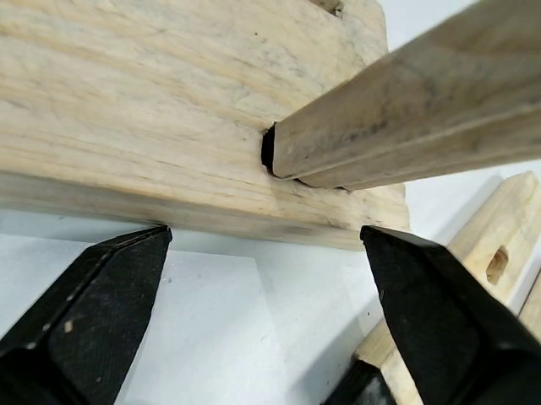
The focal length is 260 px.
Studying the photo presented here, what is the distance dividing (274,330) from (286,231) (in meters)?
0.040

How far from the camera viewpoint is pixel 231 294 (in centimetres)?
10.0

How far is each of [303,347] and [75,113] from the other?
111mm

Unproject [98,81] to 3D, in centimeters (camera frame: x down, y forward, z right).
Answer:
(-3.7, 6.9, -4.6)

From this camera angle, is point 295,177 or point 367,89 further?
point 295,177

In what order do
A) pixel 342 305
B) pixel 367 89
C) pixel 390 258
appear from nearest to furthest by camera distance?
pixel 367 89 → pixel 390 258 → pixel 342 305

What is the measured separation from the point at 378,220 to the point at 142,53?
0.335 ft

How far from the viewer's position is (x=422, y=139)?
0.172 ft

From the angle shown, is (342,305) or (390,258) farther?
(342,305)

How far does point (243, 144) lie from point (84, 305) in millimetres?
61

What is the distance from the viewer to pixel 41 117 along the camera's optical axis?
0.062m

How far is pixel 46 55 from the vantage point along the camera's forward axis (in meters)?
0.065

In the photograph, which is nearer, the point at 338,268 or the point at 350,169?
the point at 350,169

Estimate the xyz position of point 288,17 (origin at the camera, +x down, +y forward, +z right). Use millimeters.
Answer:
(-82, 105, 8)

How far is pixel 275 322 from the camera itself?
0.104 meters

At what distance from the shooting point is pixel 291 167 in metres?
0.081

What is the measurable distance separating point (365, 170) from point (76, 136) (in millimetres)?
77

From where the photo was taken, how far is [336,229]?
0.099 m

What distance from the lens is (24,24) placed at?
6.4 centimetres

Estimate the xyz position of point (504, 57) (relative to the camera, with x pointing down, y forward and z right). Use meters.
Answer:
(-0.025, 0.039, 0.037)

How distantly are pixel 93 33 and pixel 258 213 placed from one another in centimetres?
6.9

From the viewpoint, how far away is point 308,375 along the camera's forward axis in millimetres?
105

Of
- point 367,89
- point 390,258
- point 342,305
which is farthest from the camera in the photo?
point 342,305
